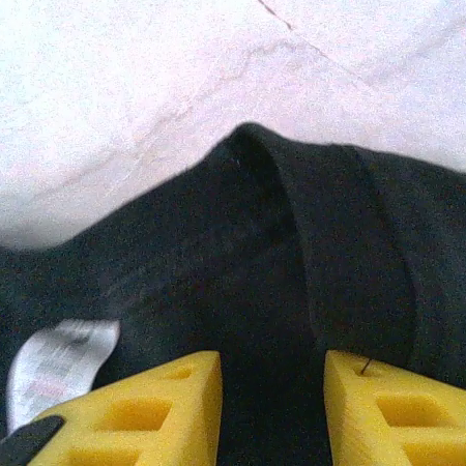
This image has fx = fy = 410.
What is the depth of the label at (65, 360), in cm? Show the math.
True span ≈ 3.6 cm
Endpoints: (6, 392), (120, 331)
Span in pixels = √((120 − 6)² + (392 − 331)²) = 129 px
Distance from the camera = focal length × true span / span in pixels = 410 × 3.6 / 129 = 11.4 cm
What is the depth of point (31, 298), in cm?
13.6
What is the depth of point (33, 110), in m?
0.164
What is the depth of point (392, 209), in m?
0.103
